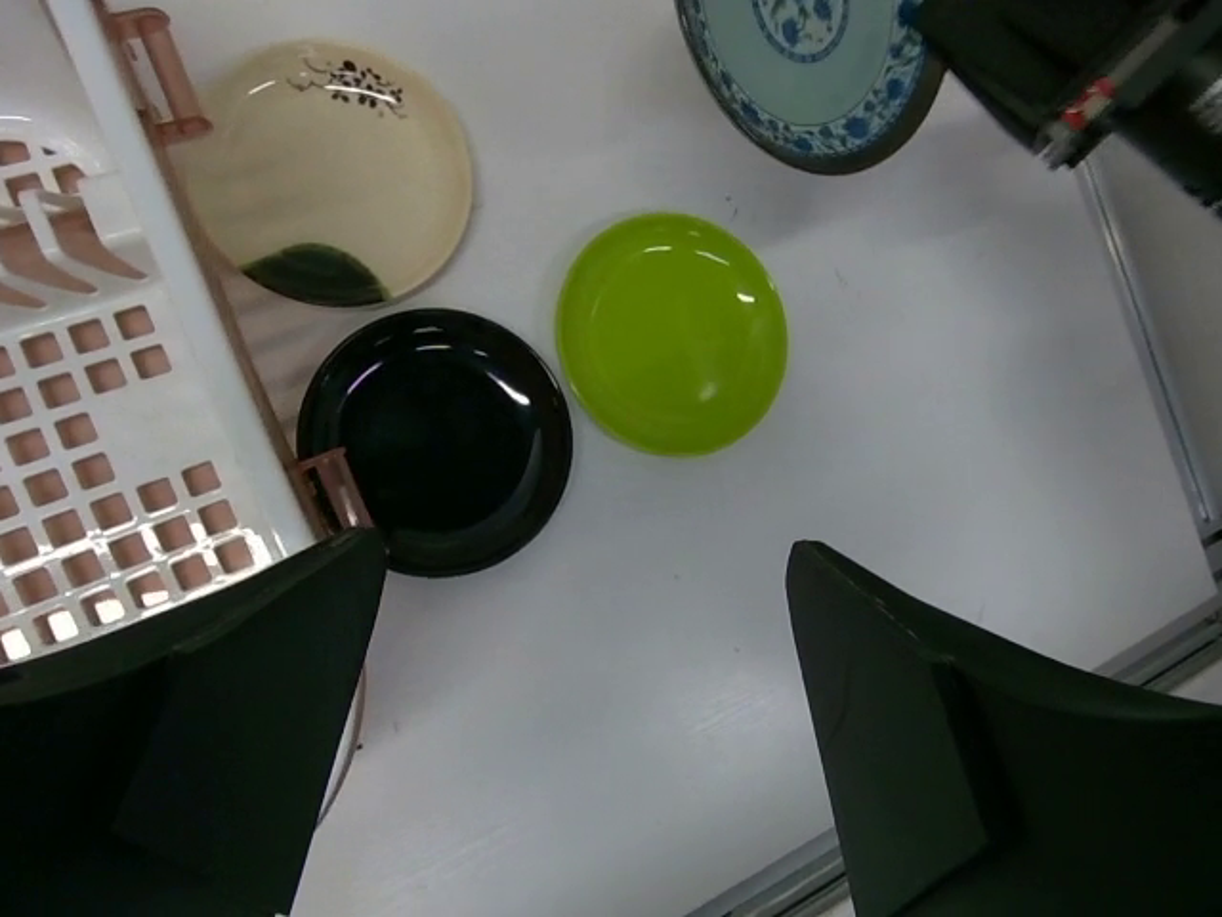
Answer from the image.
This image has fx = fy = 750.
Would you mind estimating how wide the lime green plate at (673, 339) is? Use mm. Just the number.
148

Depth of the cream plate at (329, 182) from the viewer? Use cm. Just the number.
42

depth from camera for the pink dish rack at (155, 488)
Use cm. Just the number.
38

